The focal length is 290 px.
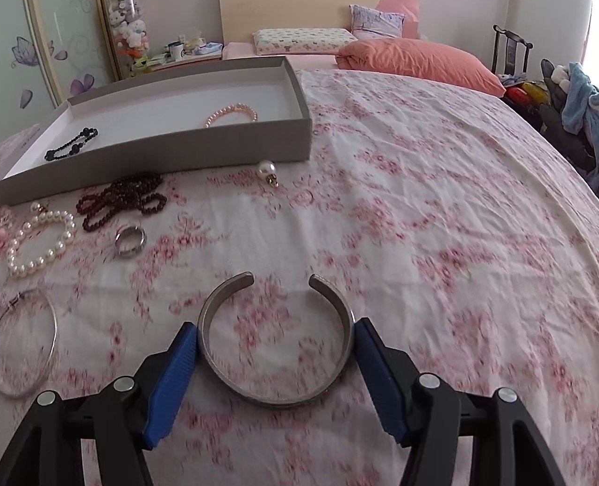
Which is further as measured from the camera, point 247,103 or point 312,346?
point 247,103

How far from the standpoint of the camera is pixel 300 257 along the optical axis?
0.499 feet

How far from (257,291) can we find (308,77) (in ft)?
1.076

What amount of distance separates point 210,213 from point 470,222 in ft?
0.575

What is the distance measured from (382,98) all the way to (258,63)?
0.162 m

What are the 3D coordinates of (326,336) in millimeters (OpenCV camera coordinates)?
(13, 42, 124)

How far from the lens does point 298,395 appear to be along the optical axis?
106mm

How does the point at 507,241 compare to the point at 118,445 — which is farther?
the point at 507,241

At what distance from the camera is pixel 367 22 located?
62.39 inches

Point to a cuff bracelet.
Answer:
[278,393]

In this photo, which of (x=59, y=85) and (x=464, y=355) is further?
(x=59, y=85)

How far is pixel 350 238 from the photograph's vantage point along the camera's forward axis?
0.530ft

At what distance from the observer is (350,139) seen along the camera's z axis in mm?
234

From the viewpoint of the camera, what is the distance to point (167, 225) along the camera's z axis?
0.540ft

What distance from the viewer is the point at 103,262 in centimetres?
14.5

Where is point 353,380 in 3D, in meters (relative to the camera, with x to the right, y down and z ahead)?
(0.024, 0.058, 0.111)

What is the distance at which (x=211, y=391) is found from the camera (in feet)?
0.345

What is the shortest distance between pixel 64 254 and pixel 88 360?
0.283 feet
